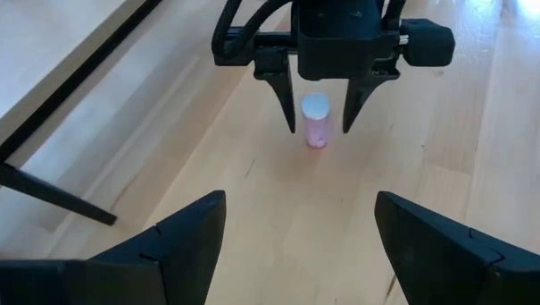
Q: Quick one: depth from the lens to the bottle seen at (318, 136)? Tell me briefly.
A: About 296mm from the camera.
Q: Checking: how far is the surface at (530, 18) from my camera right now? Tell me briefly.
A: Roughly 363mm from the viewpoint.
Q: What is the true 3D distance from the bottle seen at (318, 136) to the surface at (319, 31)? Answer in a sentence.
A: It's about 141mm.
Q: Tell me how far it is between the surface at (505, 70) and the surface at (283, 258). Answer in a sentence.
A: It comes to 329mm.
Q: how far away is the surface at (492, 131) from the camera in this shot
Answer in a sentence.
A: I'd estimate 291mm.
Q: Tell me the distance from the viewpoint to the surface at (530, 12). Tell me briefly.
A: About 369mm from the camera.
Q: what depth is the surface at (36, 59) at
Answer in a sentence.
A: Its depth is about 226mm.
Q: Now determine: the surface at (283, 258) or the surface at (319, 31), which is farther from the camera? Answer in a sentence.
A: The surface at (283, 258) lies farther out.
